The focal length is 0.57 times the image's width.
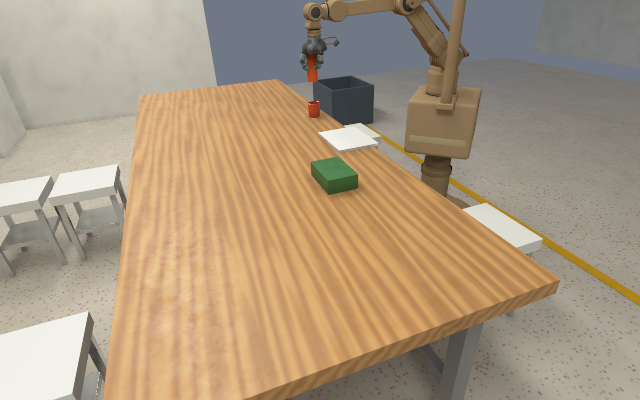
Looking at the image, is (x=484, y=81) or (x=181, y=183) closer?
(x=181, y=183)

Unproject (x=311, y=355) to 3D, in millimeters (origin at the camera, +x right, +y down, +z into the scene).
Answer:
(-18, 321, 763)

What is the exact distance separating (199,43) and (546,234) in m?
4.65

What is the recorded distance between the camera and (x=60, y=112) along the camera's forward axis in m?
4.75

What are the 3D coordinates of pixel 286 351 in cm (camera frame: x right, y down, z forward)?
(-7.0, 31.7, 77.3)

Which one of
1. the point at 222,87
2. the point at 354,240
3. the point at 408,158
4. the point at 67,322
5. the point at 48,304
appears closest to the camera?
the point at 354,240

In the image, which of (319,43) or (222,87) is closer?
(319,43)

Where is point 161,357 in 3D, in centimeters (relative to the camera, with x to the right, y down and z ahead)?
(-33.1, 32.8, 77.2)

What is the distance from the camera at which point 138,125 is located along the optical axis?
211.1 centimetres

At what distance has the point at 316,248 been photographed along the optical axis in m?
1.07

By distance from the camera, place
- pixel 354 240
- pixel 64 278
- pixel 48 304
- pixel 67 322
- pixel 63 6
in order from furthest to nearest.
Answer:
pixel 63 6 > pixel 64 278 > pixel 48 304 > pixel 67 322 > pixel 354 240

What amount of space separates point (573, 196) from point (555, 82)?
3.91 meters

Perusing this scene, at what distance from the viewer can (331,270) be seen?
3.235 ft

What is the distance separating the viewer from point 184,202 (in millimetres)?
1329

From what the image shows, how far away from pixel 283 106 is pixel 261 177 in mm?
991

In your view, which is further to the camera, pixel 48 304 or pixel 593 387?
pixel 48 304

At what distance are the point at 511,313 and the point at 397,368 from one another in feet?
2.21

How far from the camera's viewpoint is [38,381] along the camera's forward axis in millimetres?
1101

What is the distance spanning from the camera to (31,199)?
2085 mm

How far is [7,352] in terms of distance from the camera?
1.19m

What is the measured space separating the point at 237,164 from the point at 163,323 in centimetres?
86.6

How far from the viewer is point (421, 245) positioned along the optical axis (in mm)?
1065

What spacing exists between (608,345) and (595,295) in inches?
13.28
